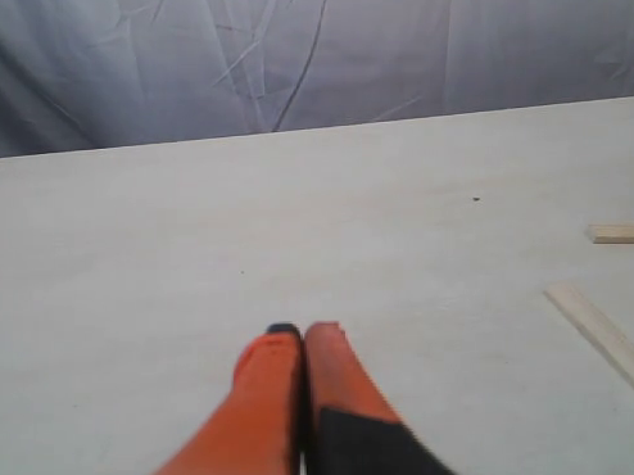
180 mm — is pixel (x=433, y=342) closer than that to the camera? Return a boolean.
false

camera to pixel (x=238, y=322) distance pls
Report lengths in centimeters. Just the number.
42.3

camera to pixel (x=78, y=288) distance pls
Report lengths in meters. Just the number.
0.458

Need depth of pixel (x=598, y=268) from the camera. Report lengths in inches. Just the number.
18.6

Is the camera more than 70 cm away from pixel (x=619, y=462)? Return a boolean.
false

